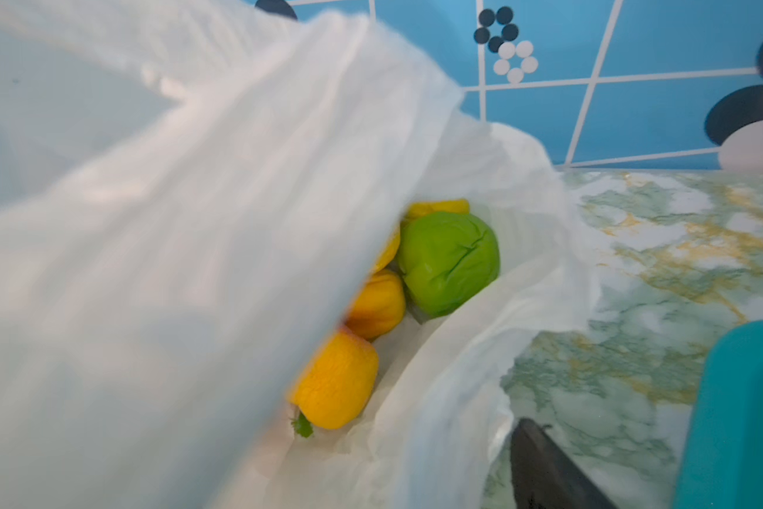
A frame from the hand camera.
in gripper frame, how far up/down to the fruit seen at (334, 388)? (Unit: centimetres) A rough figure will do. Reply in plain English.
The gripper's vertical error to the fruit seen at (334, 388), expressed in its own frame, is 11 centimetres down.
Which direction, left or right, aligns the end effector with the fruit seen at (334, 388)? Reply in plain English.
Horizontally, the fruit seen at (334, 388) is offset from the gripper to the left.
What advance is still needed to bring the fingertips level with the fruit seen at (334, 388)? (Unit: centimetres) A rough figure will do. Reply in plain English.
The fingertips would come level with the fruit seen at (334, 388) after a forward move of 10 centimetres.
